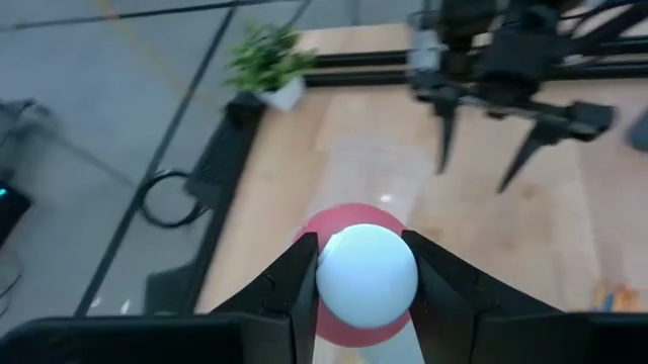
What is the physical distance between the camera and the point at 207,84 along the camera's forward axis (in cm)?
215.8

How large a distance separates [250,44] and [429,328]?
0.566 meters

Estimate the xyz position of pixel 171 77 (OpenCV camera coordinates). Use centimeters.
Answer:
(-108.8, -76.1, 228.7)

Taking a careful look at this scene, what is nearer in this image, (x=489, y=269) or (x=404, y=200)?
(x=489, y=269)

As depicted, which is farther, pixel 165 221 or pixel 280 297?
pixel 165 221

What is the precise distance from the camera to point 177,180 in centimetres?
173.5

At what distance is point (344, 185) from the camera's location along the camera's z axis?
54.3cm

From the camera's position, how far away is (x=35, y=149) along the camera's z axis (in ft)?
7.379

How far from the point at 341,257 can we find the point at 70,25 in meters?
4.133

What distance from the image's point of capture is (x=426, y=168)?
524mm

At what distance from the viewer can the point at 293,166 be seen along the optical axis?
587mm

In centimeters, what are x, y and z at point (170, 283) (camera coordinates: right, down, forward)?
(-42.7, 26.8, 89.1)

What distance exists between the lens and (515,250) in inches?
17.07

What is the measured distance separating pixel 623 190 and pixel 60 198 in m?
2.510

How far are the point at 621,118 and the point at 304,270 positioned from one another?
0.622 m

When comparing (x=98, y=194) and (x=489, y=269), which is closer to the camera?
(x=489, y=269)

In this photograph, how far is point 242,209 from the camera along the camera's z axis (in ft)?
1.856
